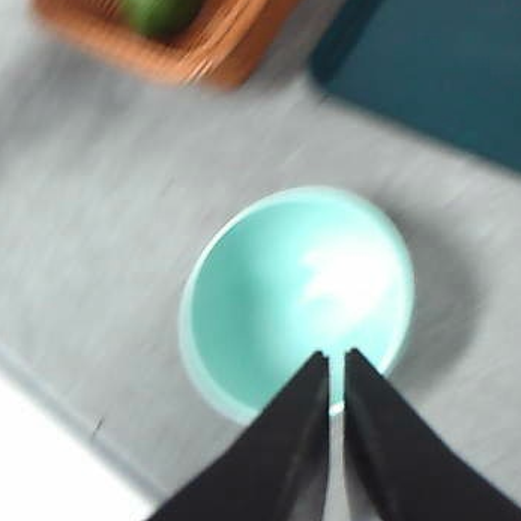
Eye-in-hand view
Compute the depth of the teal bowl located at column 296, row 299 in camera coordinates. [centimeters] Round it.

39 centimeters

Looking at the image, how far left or right of the fingertips is the teal bowl located at column 296, row 299 (centimeters)? Round it.

left: 2 centimeters

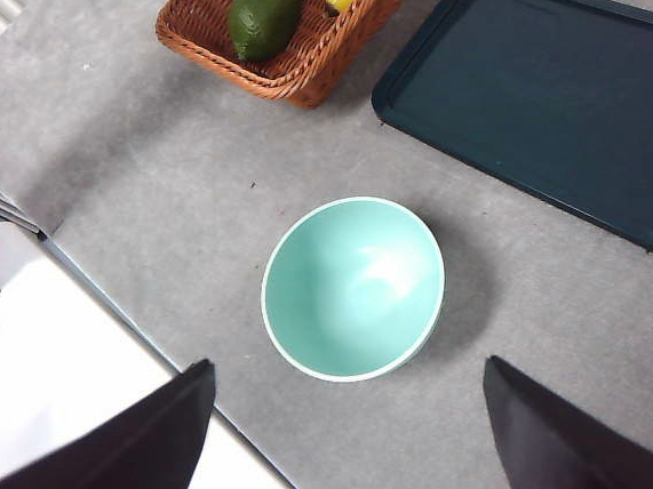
Compute the depth of the avocado located at column 262, row 16 in camera coordinates. [centimeters] Round it.

44 centimeters

Looking at the image, how far left or right of the fingertips is the avocado located at column 262, row 16 (centimeters)? Round it.

left: 7 centimeters

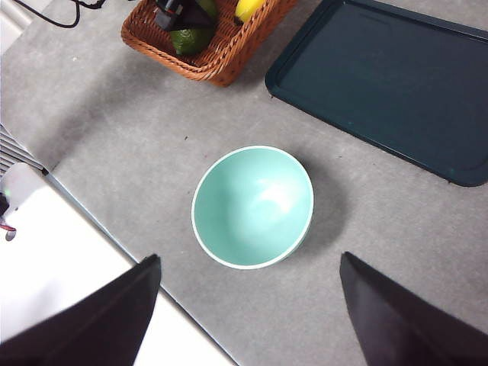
Compute the depth of the basket located at column 221, row 61 in camera coordinates. [centimeters] Round it.

39 centimeters

Looking at the image, how far left or right of the fingertips is the avocado located at column 187, row 40 (centimeters)? Round it.

left: 8 centimeters

